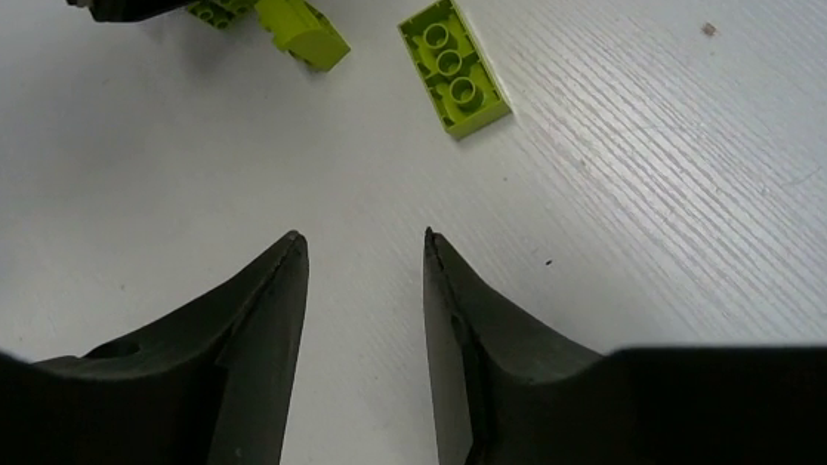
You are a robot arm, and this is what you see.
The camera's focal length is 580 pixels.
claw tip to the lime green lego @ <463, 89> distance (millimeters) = 162
